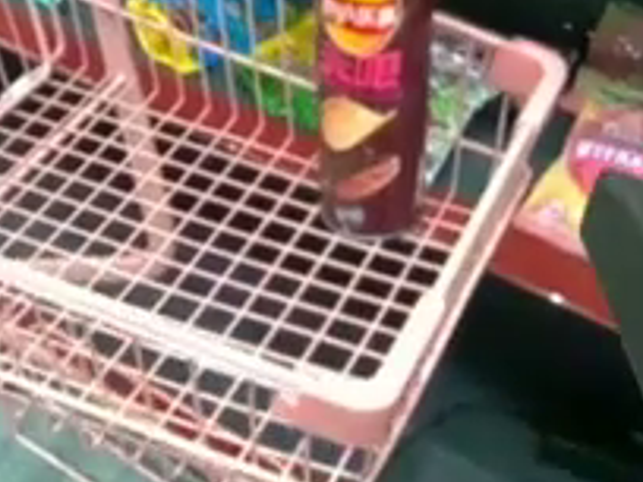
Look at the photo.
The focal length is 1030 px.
Question: What's the camera's distance to the spot at (531, 426)? [centimetres]
Answer: Along the camera's viewing axis, the spot at (531, 426) is 119.3 centimetres out.

Question: farther from camera: the spot at (310, 404) or the spot at (474, 4)?
Answer: As for the spot at (310, 404) and the spot at (474, 4), the farther away is the spot at (474, 4).

Question: Can you tell how far the spot at (376, 225) is from the camera? [centimetres]
Answer: The spot at (376, 225) lies at roughly 67.0 centimetres from the camera.

Question: What's the depth of the spot at (187, 92) in this frame? [centimetres]
Answer: Along the camera's viewing axis, the spot at (187, 92) is 94.6 centimetres out.

Question: Is the spot at (546, 244) nearer the camera than the spot at (534, 382) is?
Answer: yes

